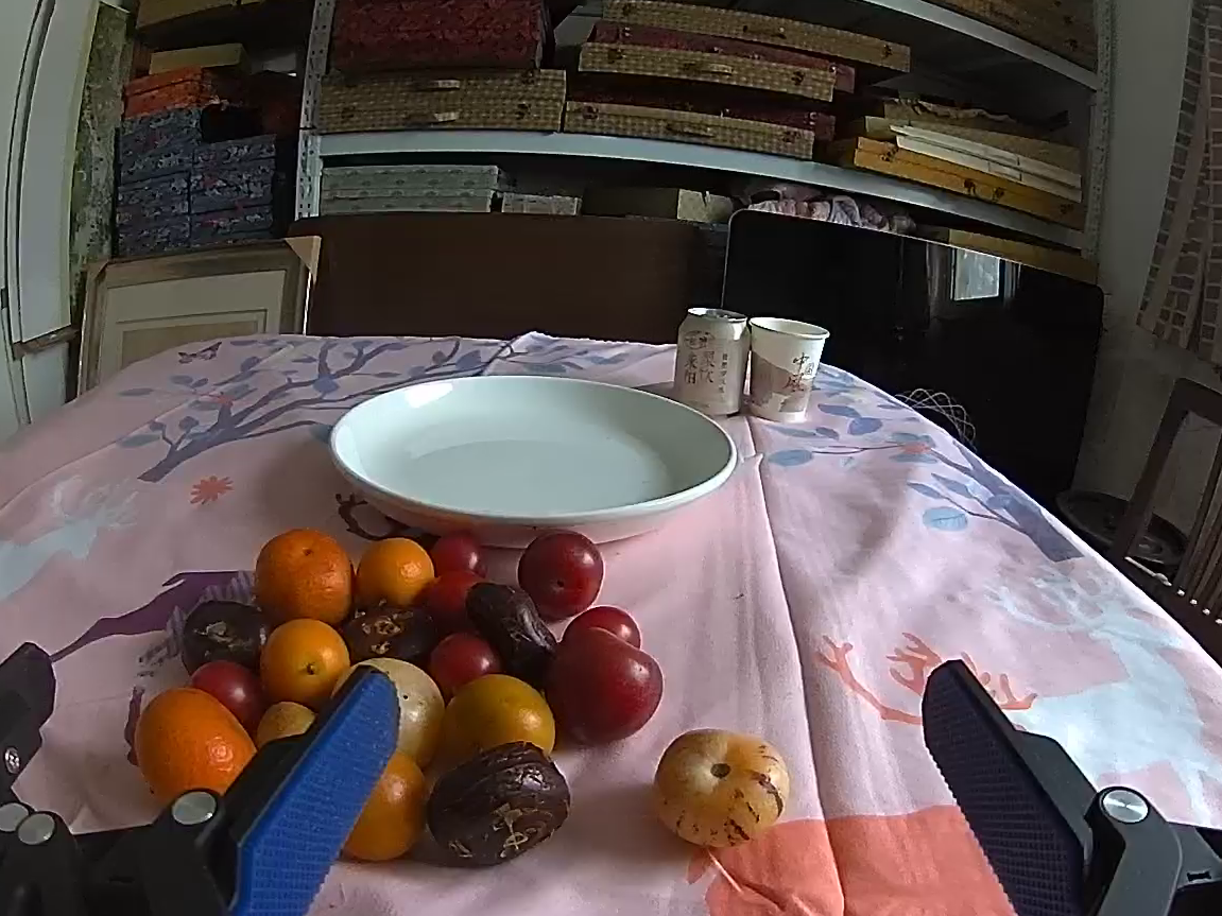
> With a depth crop keeping only points closer than some threshold, which of the paper cup or the red fruit @ (x=603, y=684) could be kept while the other is removed?
The red fruit
> In a depth map where nearer surfaces are rendered brighter, which of the red fruit @ (x=603, y=684) or the paper cup would appear brighter?
The red fruit
